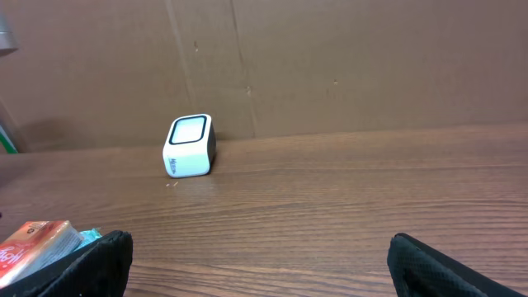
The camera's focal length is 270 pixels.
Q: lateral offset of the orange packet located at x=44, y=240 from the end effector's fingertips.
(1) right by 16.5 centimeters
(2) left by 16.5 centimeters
2
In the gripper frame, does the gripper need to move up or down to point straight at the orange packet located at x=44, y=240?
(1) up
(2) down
2
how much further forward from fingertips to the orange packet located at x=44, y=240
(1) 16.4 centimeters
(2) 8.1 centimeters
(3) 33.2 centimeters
2
